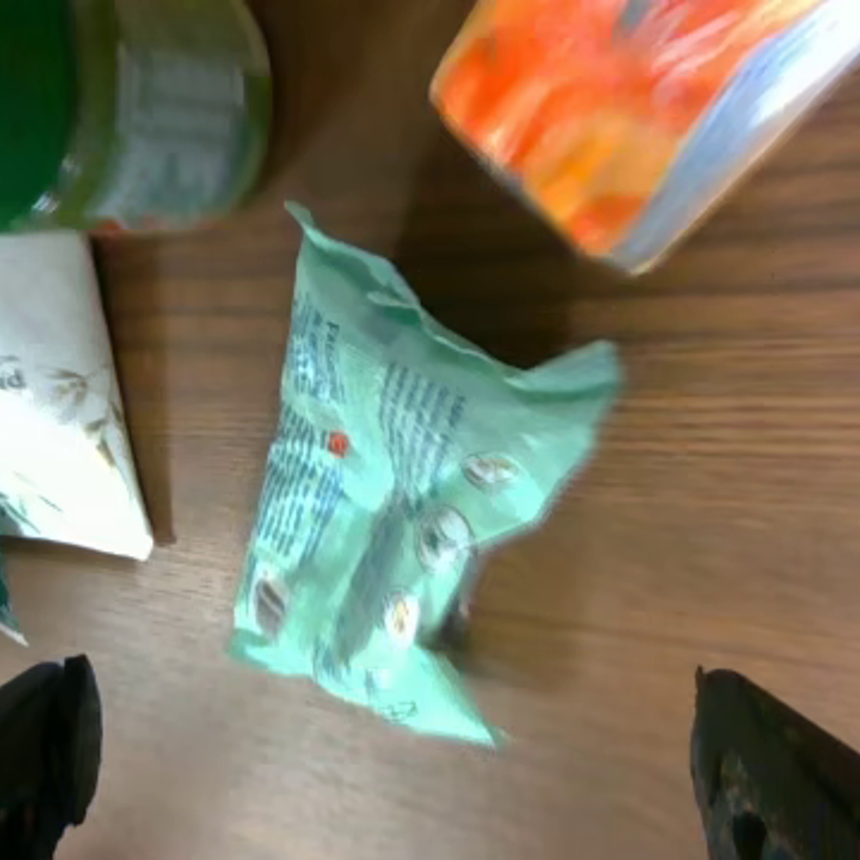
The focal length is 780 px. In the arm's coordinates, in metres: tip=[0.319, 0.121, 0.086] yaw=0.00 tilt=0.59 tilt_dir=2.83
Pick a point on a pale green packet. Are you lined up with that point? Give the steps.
Pale green packet: at (433, 443)
Where the gripper would land: (606, 497)
Offset right in the picture ≈ -0.021 m
Offset up in the picture ≈ 0.019 m
Picture right, in the arm's axes = (cos(yaw), sin(yaw)) = (cos(0.00), sin(0.00)) = (1.000, 0.000)
Picture up, in the arm's axes = (-sin(yaw), cos(yaw)) = (0.000, 1.000)
Move = offset right · picture right + offset up · picture up = -0.021 · (1.000, 0.000) + 0.019 · (0.000, 1.000) = (-0.021, 0.019) m
New position = tip + move = (0.319, 0.121) + (-0.021, 0.019) = (0.298, 0.140) m
Distance to move = √((-0.021)² + 0.019²) = 0.028 m
Lined up (within 0.02 m)? 0.028 ≥ 0.02, so no
